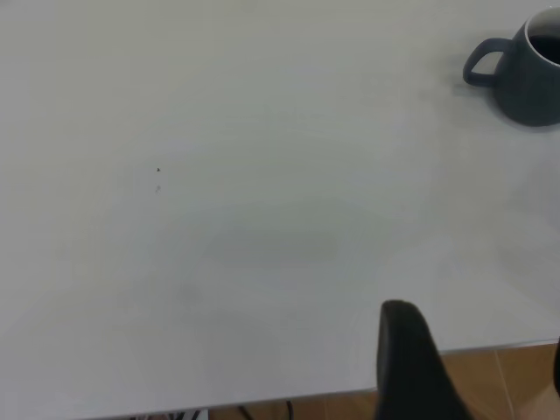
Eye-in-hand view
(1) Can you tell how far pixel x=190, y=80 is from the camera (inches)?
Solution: Approximately 23.3 in.
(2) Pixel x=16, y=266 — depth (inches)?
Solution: Approximately 19.8 in.
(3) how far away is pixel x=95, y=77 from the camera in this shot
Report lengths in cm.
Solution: Approximately 59.7 cm.
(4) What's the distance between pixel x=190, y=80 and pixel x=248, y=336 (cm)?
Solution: Approximately 29.2 cm.
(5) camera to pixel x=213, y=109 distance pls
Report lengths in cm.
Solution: Approximately 57.4 cm.
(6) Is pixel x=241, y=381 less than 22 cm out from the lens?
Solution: No.
